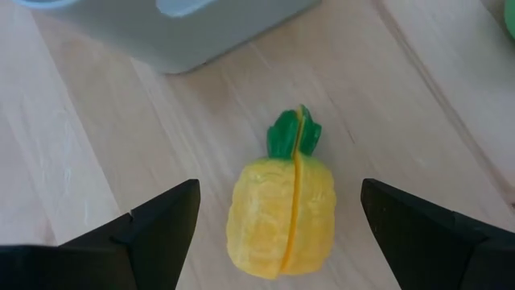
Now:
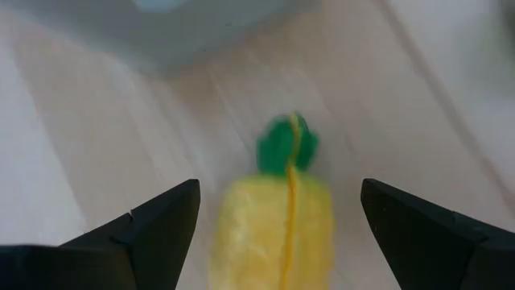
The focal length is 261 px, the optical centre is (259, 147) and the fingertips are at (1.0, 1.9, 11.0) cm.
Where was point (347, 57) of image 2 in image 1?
[348, 55]
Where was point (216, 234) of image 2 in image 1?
[233, 208]
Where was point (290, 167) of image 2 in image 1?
[296, 152]
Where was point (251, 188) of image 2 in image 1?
[261, 169]
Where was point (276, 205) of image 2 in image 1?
[283, 182]
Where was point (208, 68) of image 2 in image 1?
[221, 66]
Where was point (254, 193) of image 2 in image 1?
[264, 173]
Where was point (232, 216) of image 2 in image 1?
[246, 192]
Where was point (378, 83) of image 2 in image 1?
[377, 79]
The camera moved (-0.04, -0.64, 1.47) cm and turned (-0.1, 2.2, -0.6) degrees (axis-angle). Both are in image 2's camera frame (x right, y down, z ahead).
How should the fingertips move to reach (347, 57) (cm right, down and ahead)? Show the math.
In image 1: (348, 55)
Lens distortion: small
With the camera's turn undone = (348, 55) rotated by (0.1, -2.2, 0.6) degrees = (338, 56)
Disparity in x = 338 − 347 = -9 px, too small to triangulate
Estimated depth ≈ 13.5 cm
Right of the camera = (x − centre x) × depth ÷ focal length = (347 − 259) × 13.5 ÷ 261 = 4.6 cm
Down from the camera = (y − centre y) × depth ÷ focal length = (57 − 147) × 13.5 ÷ 261 = -4.7 cm
Offset = (right, down, depth) − fingertips = (4.6, -4.7, 13.5) − (1.0, 1.9, 11.0) = (3.6, -6.6, 2.5) cm
Is that point where the fingertips would close? no
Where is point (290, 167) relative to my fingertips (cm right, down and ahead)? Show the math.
In image 1: (296, 152)
Lens distortion: small
With the camera's turn undone = (296, 152) rotated by (0.1, -2.2, 0.6) degrees = (286, 152)
Disparity in y = 152 − 167 = -15 px
Pixels from centre = 152 − 147 = 5 px
Depth = (focal length × move down − pixels from centre × move ahead) ÷ disparity = (261 × (-0.64) − 5 × 1.47) ÷ (-15) = (-167.04 − 7.35) ÷ (-15) = -174.39 ÷ (-15) = 11.6 cm
Right of the camera = (x − centre x) × depth ÷ focal length = (290 − 259) × 11.6 ÷ 261 = 1.4 cm
Down from the camera = (y − centre y) × depth ÷ focal length = (167 − 147) × 11.6 ÷ 261 = 0.9 cm
Offset = (right, down, depth) − fingertips = (1.4, 0.9, 11.6) − (1.0, 1.9, 11.0) = (0.4, -1.0, 0.6) cm
Is that point where the fingertips would close? maybe
